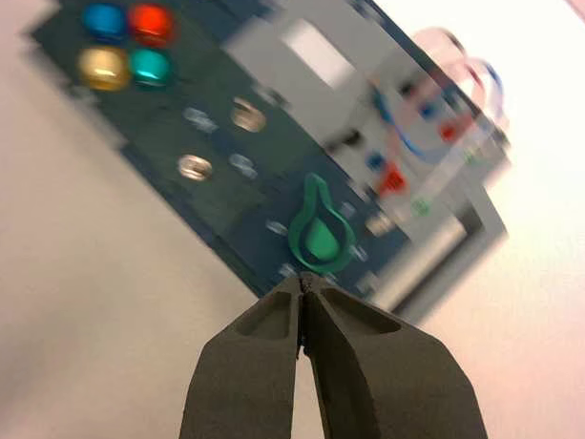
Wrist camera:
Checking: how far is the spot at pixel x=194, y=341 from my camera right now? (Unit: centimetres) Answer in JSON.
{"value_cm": 36.9}
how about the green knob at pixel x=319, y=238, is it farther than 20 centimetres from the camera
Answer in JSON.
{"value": true}
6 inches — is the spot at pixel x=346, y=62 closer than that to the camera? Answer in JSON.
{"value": false}
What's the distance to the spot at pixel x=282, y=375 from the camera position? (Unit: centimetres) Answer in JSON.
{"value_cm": 7.4}
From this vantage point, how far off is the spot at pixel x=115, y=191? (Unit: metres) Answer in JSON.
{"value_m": 0.370}
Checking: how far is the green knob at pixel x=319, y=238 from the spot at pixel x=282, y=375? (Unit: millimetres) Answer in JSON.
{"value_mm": 203}
